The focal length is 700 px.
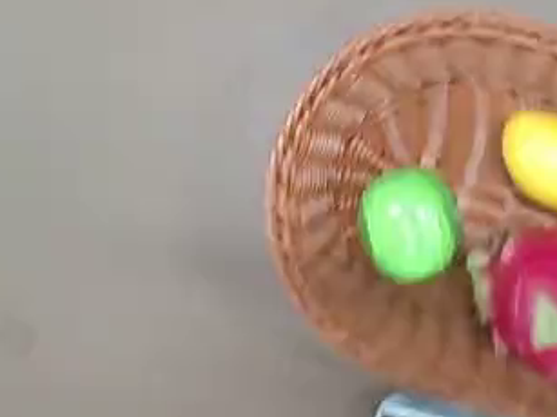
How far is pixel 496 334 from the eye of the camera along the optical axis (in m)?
0.42

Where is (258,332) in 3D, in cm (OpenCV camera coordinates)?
(-1.4, 9.2, 52.6)

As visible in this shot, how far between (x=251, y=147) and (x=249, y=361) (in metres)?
0.16

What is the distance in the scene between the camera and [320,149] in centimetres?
48.0

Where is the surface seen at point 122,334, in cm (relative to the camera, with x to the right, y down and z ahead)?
(-11.4, 9.5, 54.5)

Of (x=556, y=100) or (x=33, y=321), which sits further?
(x=33, y=321)

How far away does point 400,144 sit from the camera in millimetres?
493

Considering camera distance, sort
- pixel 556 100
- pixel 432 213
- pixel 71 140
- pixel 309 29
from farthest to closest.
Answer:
pixel 71 140 → pixel 309 29 → pixel 556 100 → pixel 432 213

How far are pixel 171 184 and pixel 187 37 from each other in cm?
10.5

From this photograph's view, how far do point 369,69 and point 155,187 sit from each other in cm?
18.5

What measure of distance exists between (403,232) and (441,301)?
95 millimetres

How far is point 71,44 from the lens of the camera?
0.54 metres

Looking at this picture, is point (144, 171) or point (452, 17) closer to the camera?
point (452, 17)

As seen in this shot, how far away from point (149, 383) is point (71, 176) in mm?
163

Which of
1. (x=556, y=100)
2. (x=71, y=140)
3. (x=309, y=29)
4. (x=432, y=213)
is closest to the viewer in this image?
(x=432, y=213)

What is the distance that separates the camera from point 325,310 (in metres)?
0.46

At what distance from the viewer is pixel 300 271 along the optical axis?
45.9 centimetres

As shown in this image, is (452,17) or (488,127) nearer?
(452,17)

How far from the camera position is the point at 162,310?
539 mm

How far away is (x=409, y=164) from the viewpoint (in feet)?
1.61

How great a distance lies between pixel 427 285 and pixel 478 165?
92 millimetres

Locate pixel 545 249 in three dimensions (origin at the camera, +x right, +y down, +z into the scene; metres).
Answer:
(0.158, 0.024, 0.397)

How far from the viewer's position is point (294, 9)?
512 millimetres
